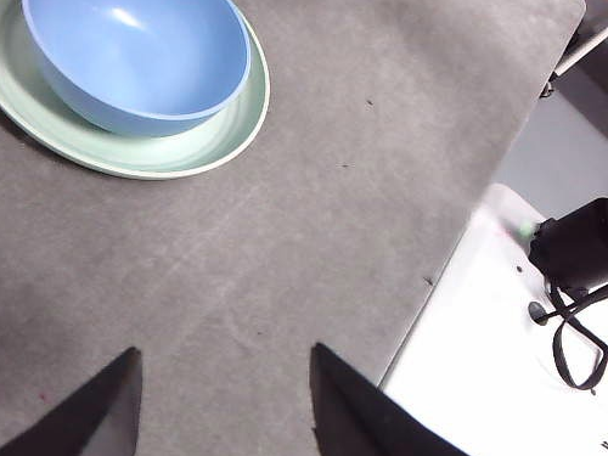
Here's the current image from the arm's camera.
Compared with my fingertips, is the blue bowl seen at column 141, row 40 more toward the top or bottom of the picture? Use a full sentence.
The blue bowl seen at column 141, row 40 is nearer the top of the picture than the fingertips.
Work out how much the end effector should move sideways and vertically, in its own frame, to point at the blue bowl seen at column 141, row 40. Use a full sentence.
To center the blue bowl seen at column 141, row 40 on the tool axis, the gripper moves 6.2 centimeters left and 5.9 centimeters up.
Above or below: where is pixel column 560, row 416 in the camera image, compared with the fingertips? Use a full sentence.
Pixel column 560, row 416 appears below the fingertips in the camera image.
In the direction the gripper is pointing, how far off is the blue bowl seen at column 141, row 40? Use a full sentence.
Along the gripper's pointing direction, the blue bowl seen at column 141, row 40 lies ahead of the fingertips by 30.9 centimeters.
